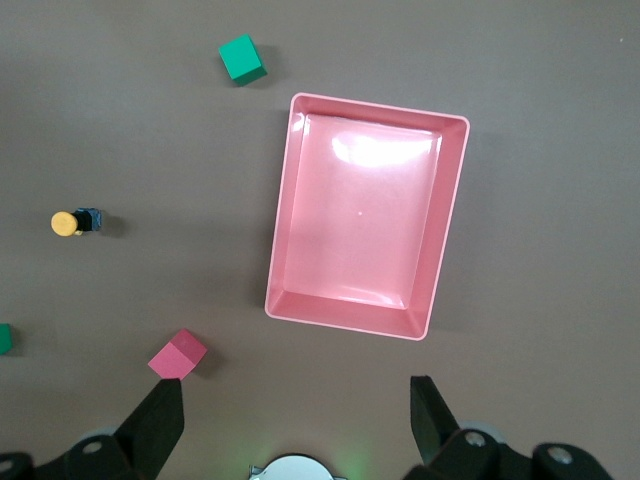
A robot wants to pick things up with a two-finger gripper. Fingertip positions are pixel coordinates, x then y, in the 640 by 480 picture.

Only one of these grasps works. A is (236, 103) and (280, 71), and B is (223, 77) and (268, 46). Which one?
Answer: B

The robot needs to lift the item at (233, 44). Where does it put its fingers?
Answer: [[225, 72], [266, 52]]

